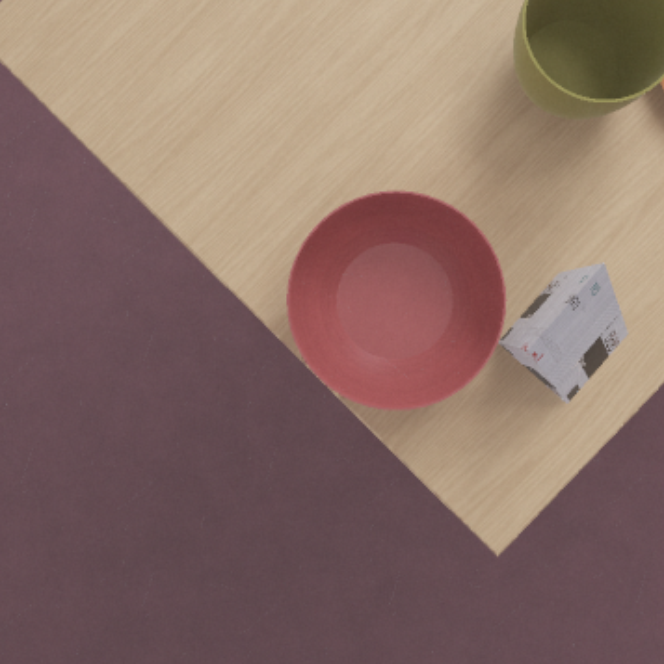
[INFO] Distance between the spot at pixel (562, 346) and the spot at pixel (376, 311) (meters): 0.15 m
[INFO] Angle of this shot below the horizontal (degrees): 86 degrees
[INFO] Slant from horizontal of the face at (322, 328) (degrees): 44 degrees
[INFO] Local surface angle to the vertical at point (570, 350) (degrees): 31 degrees
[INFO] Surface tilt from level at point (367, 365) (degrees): 39 degrees
